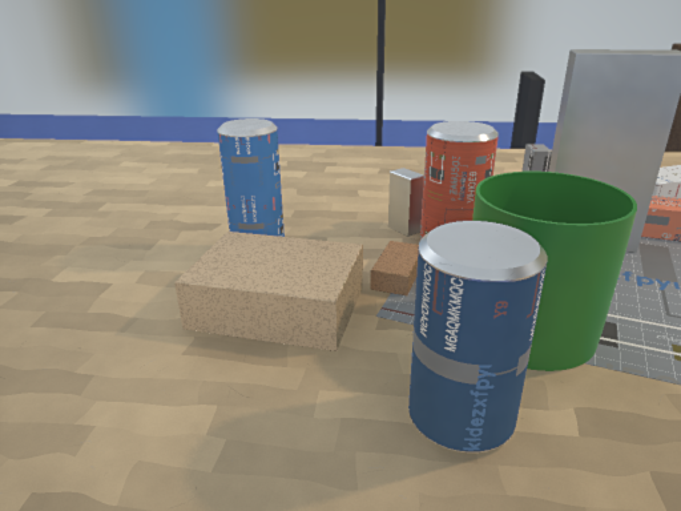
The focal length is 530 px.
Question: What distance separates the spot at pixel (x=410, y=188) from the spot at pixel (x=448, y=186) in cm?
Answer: ~6.1 cm

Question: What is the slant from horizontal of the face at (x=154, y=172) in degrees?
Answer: ~0 deg

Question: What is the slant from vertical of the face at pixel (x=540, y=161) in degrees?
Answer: ~1 deg

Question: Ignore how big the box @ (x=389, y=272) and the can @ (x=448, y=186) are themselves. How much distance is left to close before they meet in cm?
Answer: ~2.2 cm

